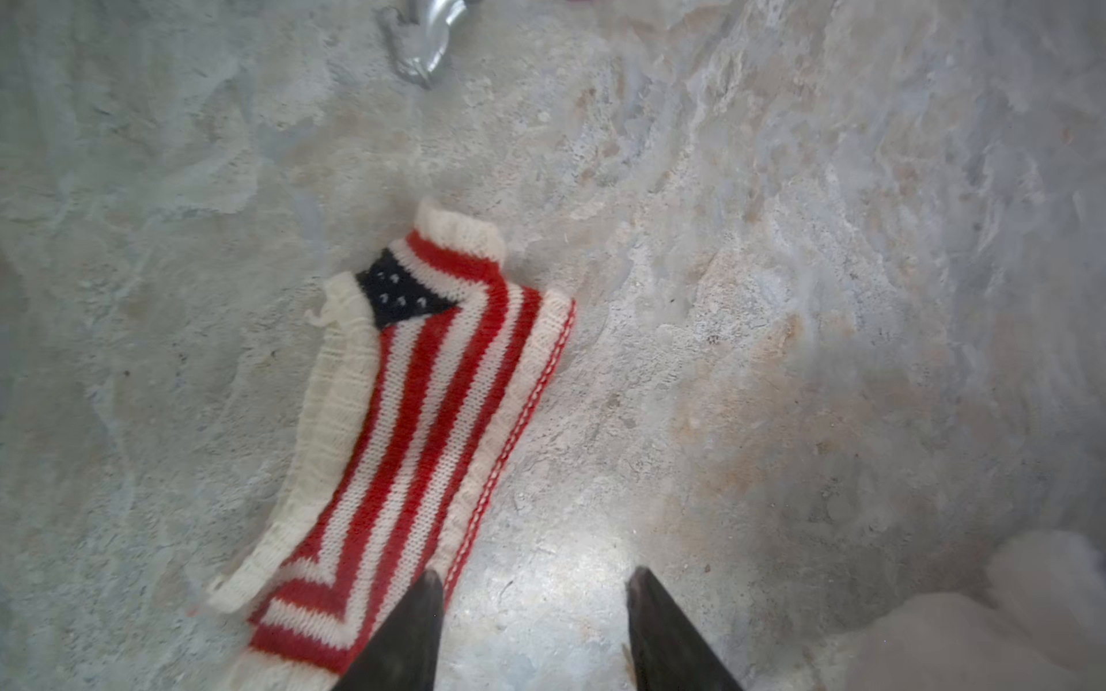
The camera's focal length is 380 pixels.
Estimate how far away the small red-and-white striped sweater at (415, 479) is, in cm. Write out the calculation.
Physical size ~ 8.4 cm
Edge pixels: (297, 430), (485, 509)
Size in pixels = sqrt((485 - 297)**2 + (509 - 430)**2) = 204 px
Depth = focal length * physical size / size in pixels = 380 * 8.4 / 204 = 15.6 cm
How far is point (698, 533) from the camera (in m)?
0.195
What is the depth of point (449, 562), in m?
0.159
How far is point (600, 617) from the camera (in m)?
0.186
